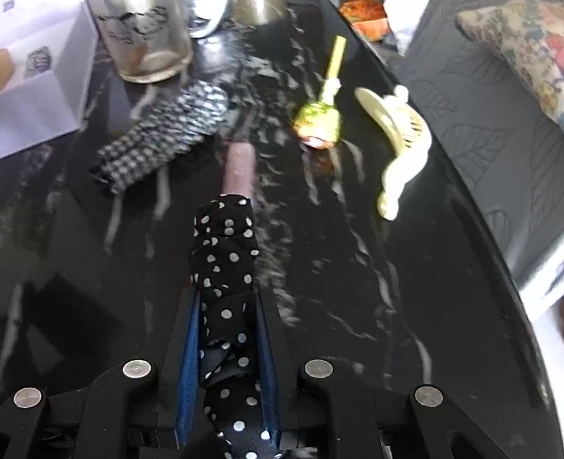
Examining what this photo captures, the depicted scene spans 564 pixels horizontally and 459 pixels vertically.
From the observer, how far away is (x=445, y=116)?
0.399 meters

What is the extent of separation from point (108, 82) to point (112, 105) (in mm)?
49

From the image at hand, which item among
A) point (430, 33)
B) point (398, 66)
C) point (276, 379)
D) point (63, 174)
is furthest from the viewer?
point (398, 66)

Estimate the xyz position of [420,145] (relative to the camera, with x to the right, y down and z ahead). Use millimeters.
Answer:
(80, -46, 194)

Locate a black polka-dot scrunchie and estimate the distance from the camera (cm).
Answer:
(226, 272), 11.8 cm

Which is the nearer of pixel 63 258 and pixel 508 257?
pixel 63 258

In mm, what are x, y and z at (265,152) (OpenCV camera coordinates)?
(-10, -48, 225)

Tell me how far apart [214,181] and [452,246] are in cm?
14.1

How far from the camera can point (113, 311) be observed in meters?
0.162

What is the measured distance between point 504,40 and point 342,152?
0.183 m

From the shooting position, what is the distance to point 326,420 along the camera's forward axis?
65 mm

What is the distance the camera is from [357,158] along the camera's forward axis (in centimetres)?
21.8

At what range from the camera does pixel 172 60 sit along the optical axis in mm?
278

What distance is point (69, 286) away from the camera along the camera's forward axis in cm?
17.0

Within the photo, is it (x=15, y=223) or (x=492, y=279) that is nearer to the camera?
(x=492, y=279)

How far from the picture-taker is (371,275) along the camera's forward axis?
17.2 cm

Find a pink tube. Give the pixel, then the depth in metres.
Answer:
(239, 169), 0.197 metres

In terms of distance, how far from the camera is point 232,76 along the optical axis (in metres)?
0.285

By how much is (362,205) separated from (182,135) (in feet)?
0.379
